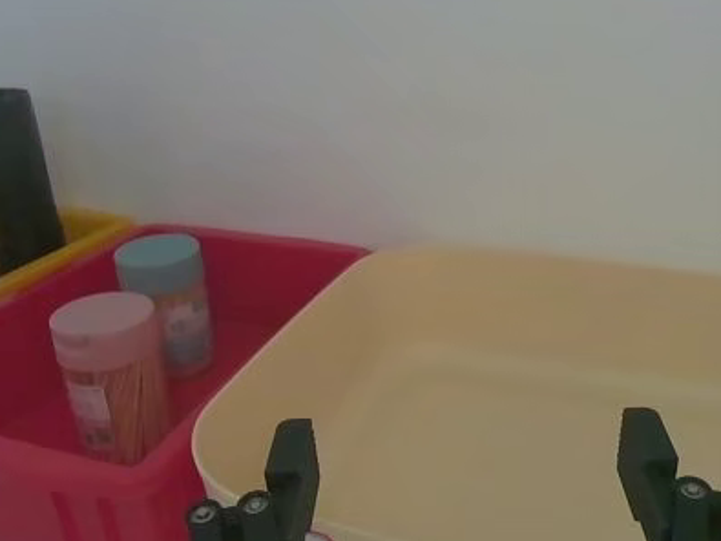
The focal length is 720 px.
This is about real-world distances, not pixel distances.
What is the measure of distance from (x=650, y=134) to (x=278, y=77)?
0.751ft

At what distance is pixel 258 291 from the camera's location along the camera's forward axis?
50.2cm

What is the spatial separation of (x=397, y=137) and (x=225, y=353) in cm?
18.0

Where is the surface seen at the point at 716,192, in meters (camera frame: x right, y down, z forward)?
(0.197, -0.043, 0.380)

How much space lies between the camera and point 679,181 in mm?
386

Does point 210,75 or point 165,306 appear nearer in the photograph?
point 165,306

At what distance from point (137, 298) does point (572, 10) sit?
0.272 meters

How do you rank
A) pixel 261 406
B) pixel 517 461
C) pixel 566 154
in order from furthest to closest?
pixel 566 154, pixel 517 461, pixel 261 406

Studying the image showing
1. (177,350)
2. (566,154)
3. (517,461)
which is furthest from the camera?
(177,350)

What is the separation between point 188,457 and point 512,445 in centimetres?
17.7

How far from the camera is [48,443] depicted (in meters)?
0.411

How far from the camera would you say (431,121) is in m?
0.432

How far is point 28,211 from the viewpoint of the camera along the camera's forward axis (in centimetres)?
49.3

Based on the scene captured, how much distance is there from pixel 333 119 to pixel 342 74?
30 millimetres

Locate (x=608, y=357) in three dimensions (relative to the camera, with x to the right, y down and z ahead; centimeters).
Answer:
(15.3, 5.4, 42.8)

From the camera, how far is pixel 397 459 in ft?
1.256

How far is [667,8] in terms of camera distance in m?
0.354

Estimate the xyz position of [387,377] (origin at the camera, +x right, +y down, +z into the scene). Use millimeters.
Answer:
(17, 67, 446)

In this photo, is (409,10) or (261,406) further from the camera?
(409,10)

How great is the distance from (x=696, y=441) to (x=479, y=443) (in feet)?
0.390

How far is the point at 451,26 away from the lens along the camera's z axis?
1.323 ft

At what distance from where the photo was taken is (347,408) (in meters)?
0.412

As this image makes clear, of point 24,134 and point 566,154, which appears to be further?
point 24,134
